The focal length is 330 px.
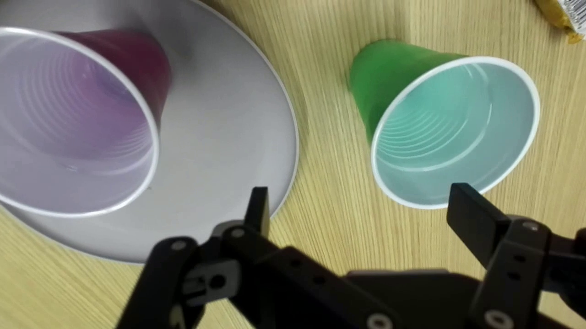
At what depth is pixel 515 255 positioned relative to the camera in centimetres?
9.0

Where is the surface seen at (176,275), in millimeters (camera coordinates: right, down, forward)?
(-33, 32, 92)

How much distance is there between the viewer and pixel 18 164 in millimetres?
174

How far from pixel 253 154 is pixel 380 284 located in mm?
224

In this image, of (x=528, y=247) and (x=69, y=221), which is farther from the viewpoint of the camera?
(x=69, y=221)

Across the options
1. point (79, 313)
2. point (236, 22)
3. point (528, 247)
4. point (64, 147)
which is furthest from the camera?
point (79, 313)

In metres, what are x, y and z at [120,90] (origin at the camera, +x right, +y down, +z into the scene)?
(-0.136, -0.054, 0.258)

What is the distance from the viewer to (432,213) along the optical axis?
374mm

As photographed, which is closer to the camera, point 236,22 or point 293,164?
point 236,22

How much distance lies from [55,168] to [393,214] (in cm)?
30.7

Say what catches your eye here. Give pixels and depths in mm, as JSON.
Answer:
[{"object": "round grey plate", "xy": [224, 123], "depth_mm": 284}]

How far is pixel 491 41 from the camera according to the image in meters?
0.276

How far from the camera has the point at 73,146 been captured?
0.663ft

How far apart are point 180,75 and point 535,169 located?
0.366 m

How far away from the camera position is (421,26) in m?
0.263

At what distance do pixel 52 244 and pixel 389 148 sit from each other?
341mm

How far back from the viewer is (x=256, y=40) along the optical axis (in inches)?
10.02

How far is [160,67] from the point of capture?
221 mm
